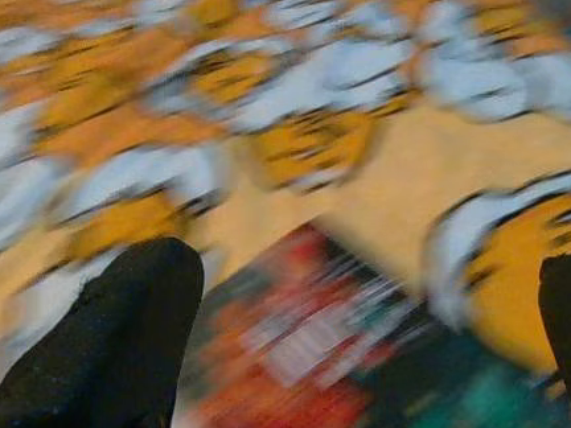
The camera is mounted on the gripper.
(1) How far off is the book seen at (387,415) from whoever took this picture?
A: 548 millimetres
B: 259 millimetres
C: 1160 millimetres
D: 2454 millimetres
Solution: B
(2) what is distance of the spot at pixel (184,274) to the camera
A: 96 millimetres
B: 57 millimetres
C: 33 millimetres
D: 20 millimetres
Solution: A
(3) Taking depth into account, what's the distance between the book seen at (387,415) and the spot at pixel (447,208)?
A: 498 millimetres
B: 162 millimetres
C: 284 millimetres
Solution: B
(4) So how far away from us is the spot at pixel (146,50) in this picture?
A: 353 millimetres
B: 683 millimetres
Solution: B
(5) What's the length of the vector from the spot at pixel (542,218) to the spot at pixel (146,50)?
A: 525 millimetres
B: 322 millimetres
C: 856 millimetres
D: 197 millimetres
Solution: A
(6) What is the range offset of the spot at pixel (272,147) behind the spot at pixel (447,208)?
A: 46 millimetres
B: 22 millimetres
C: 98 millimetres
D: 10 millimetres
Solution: C
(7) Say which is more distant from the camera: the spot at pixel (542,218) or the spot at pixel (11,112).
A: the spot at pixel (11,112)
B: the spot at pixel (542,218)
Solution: A
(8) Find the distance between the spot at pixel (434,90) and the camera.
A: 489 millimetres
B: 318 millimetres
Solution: A
